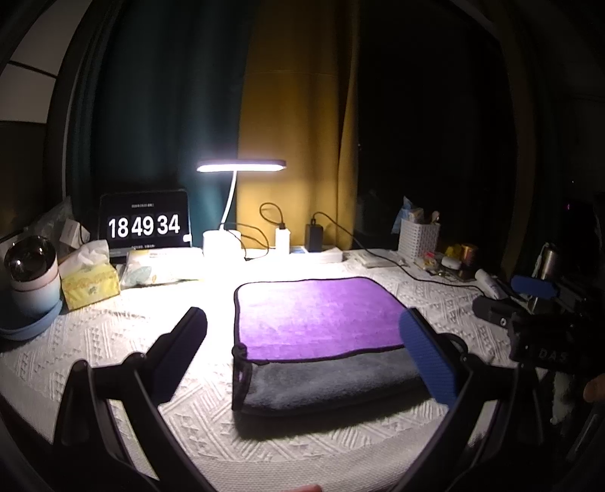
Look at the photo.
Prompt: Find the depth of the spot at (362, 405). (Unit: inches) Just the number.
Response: 7.8

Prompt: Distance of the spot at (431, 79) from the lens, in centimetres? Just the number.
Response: 58.5

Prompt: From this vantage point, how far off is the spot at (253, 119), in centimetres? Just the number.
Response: 49.8

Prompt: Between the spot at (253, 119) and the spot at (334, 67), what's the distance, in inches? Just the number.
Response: 9.8

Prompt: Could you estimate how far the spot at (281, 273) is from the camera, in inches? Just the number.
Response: 20.1

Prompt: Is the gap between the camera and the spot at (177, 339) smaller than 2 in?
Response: no

